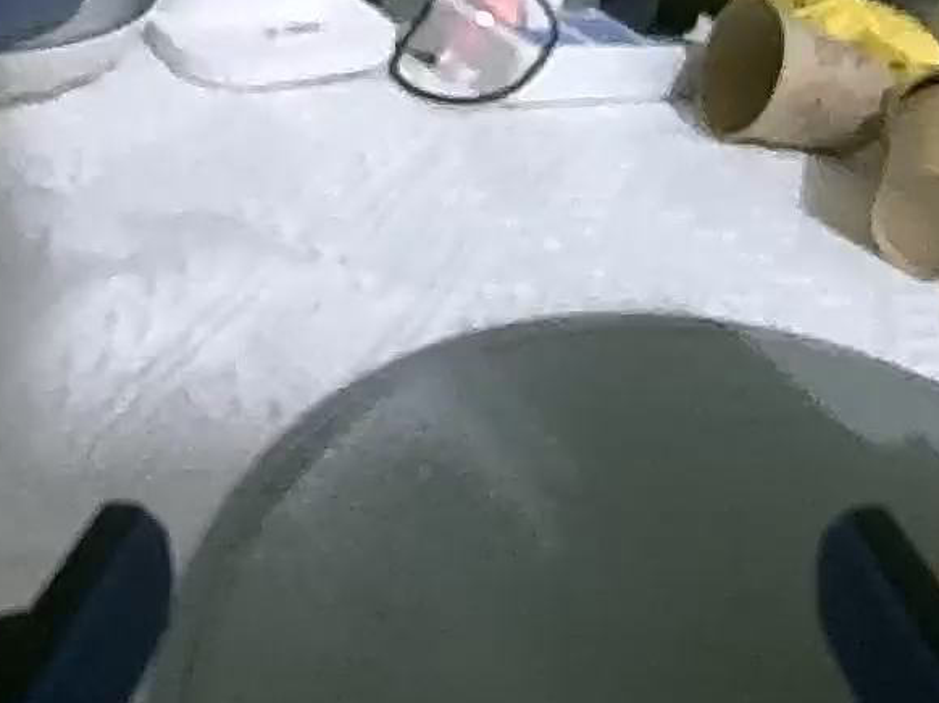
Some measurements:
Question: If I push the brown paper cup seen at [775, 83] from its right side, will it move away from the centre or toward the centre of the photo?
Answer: toward the centre

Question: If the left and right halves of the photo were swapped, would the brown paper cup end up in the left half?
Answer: yes

